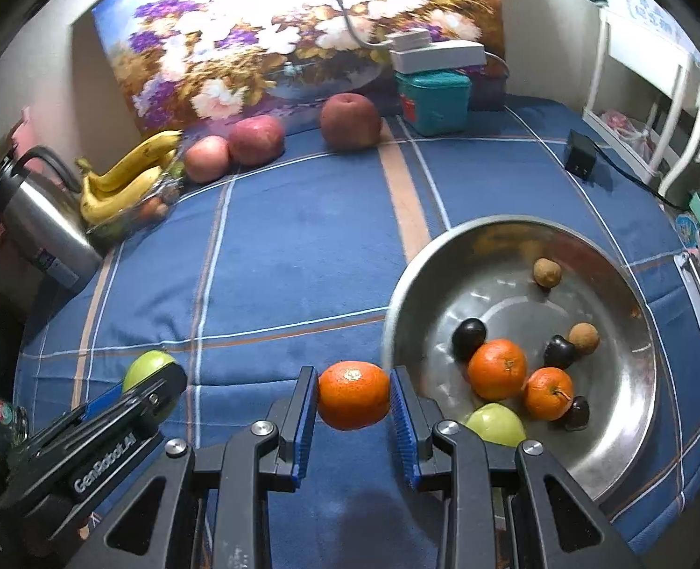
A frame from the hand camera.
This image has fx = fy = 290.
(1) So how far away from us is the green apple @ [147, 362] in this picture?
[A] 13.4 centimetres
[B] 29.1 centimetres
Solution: A
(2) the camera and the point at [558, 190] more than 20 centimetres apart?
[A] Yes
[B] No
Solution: A
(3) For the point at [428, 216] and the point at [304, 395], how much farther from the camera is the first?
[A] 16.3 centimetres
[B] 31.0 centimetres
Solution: A
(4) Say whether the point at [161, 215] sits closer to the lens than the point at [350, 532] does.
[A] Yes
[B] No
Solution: B
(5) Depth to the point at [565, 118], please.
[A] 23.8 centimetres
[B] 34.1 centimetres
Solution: B
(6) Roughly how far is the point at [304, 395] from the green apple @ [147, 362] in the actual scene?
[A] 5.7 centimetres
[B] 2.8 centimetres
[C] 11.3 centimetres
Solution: C
